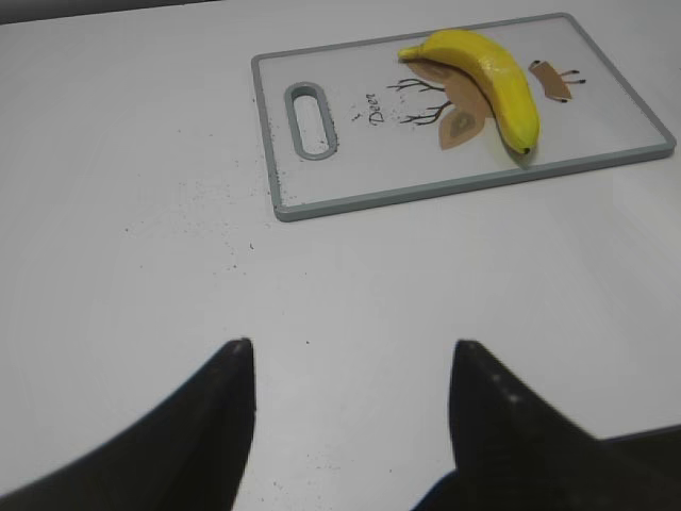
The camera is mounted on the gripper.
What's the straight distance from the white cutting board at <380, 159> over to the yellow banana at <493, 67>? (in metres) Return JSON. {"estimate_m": 0.135}
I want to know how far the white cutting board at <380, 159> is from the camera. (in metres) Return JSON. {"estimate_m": 0.469}
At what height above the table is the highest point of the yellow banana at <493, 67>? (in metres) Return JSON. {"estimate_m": 0.040}
